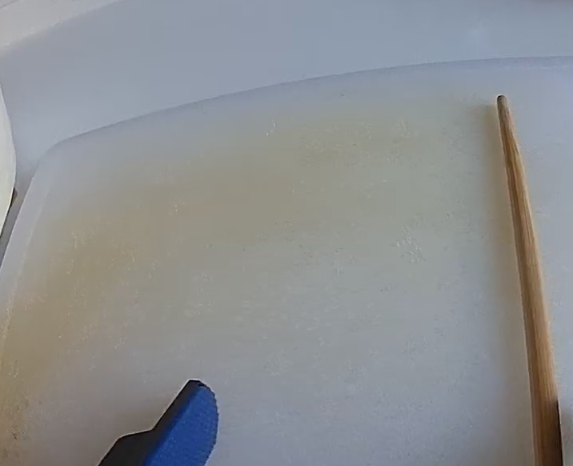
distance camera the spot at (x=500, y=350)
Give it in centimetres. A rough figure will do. about 12 centimetres
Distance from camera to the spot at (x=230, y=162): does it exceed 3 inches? yes
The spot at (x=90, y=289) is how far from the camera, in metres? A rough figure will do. about 0.16 metres
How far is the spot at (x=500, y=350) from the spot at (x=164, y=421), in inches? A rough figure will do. about 3 inches
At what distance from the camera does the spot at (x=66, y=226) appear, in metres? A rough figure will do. about 0.19 metres
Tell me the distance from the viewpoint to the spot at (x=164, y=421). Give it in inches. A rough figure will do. about 4 inches
